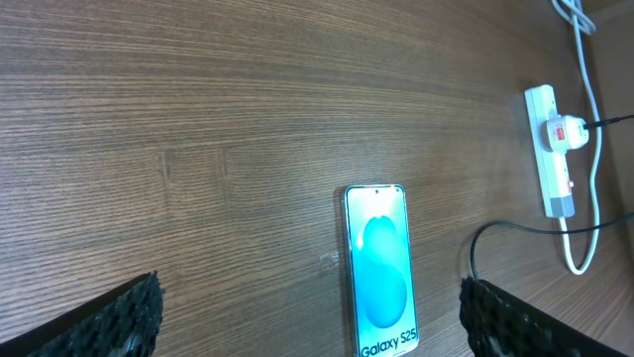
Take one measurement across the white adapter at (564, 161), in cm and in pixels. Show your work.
Actual size ≈ 19.8 cm
Opposite edges: (551, 86), (573, 214)
Size in pixels = sqrt((573 - 551)^2 + (214 - 86)^2) = 130 px
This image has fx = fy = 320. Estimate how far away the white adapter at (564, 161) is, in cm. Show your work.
Depth = focal length * actual size / size in pixels = 320 * 19.8 / 130 = 48.7 cm
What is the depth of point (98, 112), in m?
0.180
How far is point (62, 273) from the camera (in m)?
0.162
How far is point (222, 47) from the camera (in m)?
0.227
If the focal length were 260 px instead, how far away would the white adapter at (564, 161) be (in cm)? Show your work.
Depth = focal length * actual size / size in pixels = 260 * 19.8 / 130 = 39.6 cm
